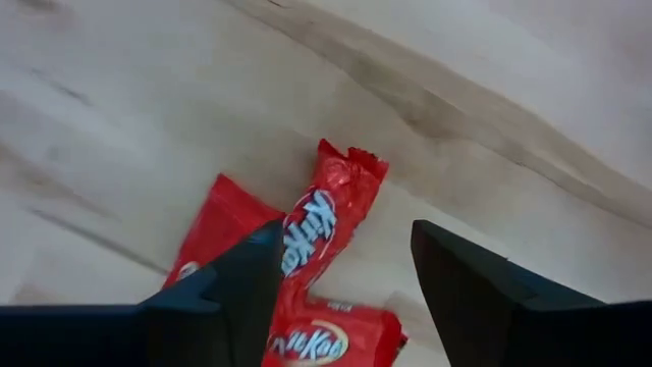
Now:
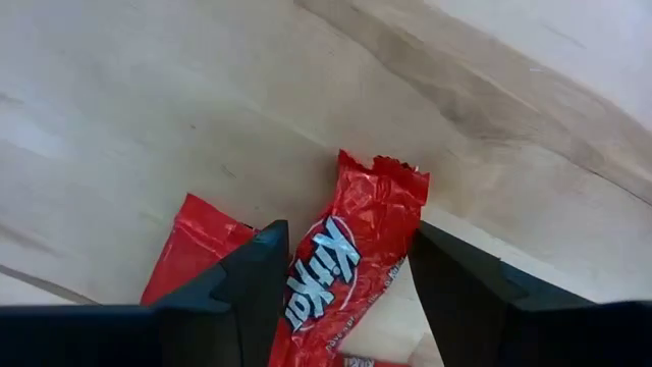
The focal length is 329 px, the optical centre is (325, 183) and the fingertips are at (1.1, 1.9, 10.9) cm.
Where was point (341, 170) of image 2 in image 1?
[325, 157]
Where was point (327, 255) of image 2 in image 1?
[315, 219]
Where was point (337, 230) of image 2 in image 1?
[323, 200]
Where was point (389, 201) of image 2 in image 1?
[358, 180]
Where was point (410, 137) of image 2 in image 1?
[377, 135]
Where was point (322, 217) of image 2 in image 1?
[310, 190]
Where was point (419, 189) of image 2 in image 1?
[380, 172]
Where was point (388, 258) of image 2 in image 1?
[355, 220]
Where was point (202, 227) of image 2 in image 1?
[227, 197]
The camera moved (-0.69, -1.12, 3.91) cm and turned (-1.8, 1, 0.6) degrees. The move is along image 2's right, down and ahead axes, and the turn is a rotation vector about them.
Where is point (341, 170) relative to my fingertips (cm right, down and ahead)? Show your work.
Same point in image 1: (325, 157)
Lens distortion: small
Corrected for the turn = (325, 157) rotated by (1.8, -1, -0.6) degrees = (319, 147)
Shift in y = 147 − 170 = -23 px
Pixels from centre = 147 − 183 = -36 px
Depth = (focal length × move down − pixels from centre × move ahead) ÷ shift = (329 × (-1.12) − (-36) × 3.91) ÷ (-23) = (-368.48 − (-140.76)) ÷ (-23) = -227.72 ÷ (-23) = 9.9 cm
Right of the camera = (x − centre x) × depth ÷ focal length = (341 − 325) × 9.9 ÷ 329 = 0.5 cm
Down from the camera = (y − centre y) × depth ÷ focal length = (170 − 183) × 9.9 ÷ 329 = -0.4 cm
Offset = (right, down, depth) − fingertips = (0.5, -0.4, 9.9) − (1.1, 1.9, 10.9) = (-0.6, -2.3, -1.0) cm
If I closed now, would that point be between the fingertips? no
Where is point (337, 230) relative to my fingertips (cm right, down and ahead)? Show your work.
Same point in image 1: (323, 200)
Lens distortion: small
Corrected for the turn = (323, 200) rotated by (1.8, -1, -0.6) degrees = (317, 190)
Shift in y = 190 − 230 = -40 px
Pixels from centre = 190 − 183 = 7 px
Depth = (focal length × move down − pixels from centre × move ahead) ÷ shift = (329 × (-1.12) − 7 × 3.91) ÷ (-40) = (-368.48 − 27.37) ÷ (-40) = -395.85 ÷ (-40) = 9.9 cm
Right of the camera = (x − centre x) × depth ÷ focal length = (337 − 325) × 9.9 ÷ 329 = 0.4 cm
Down from the camera = (y − centre y) × depth ÷ focal length = (230 − 183) × 9.9 ÷ 329 = 1.4 cm
Offset = (right, down, depth) − fingertips = (0.4, 1.4, 9.9) − (1.1, 1.9, 10.9) = (-0.7, -0.5, -1.0) cm
If I closed now, would that point be between the fingertips? yes
